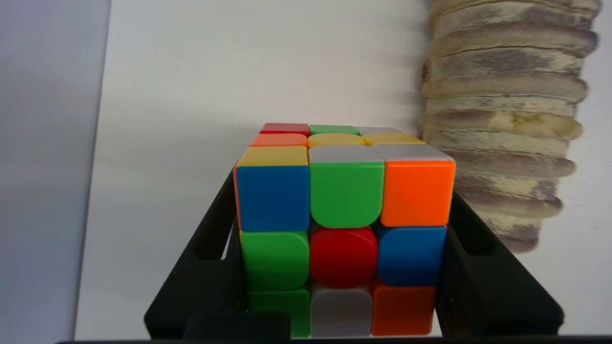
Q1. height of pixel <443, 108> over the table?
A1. It's 3.3 centimetres up.

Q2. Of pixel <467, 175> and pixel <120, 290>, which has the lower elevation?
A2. It's pixel <120, 290>.

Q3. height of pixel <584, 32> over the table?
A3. It's 4.2 centimetres up.

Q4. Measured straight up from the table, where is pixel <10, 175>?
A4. Its height is 2.0 centimetres.

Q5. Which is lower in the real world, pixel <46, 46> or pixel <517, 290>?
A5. It's pixel <46, 46>.

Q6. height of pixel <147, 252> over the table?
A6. It's 0.0 centimetres up.

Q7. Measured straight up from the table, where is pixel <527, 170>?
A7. It's 4.2 centimetres up.

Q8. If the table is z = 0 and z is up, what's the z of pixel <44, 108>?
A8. It's 1.5 centimetres up.

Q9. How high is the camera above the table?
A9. The camera is at 17.8 centimetres.

